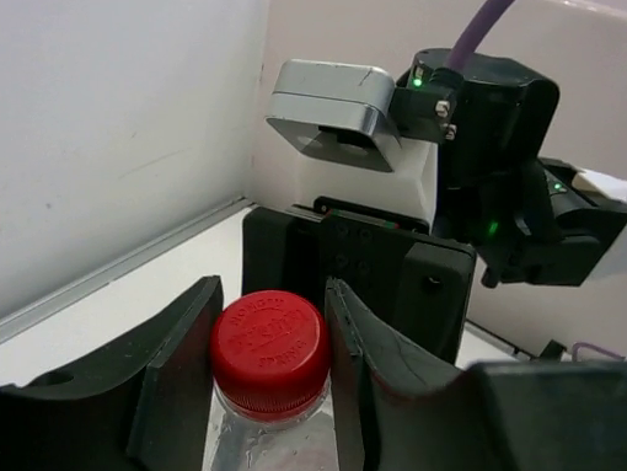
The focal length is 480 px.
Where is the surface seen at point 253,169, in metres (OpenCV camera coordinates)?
(-0.141, -0.157, 1.130)

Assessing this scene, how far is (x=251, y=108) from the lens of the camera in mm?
1048

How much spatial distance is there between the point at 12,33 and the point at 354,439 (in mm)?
680

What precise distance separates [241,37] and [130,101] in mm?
276

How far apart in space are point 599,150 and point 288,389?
29.80 inches

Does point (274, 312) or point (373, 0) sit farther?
point (373, 0)

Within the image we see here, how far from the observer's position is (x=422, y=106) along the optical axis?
0.566 ft

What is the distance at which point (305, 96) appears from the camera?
0.538ft

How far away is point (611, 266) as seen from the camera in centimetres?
30.7

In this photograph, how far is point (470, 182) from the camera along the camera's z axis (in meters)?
0.239

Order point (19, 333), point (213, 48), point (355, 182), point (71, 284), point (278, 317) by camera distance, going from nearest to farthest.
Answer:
point (278, 317), point (355, 182), point (19, 333), point (71, 284), point (213, 48)

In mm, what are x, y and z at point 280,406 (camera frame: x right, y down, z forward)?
(-9, 44, 124)

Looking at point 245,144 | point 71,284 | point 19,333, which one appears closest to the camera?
point 19,333

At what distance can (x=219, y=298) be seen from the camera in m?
0.143

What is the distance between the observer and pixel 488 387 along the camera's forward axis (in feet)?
0.120

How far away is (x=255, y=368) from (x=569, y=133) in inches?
29.79

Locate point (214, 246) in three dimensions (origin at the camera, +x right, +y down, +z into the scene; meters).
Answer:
(-0.198, 0.022, 0.953)

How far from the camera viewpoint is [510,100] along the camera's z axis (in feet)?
0.714

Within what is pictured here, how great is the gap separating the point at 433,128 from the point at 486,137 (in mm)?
58

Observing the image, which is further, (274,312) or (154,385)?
(274,312)

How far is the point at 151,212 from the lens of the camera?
924 millimetres

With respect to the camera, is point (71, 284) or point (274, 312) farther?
point (71, 284)

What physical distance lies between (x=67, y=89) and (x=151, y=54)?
156mm
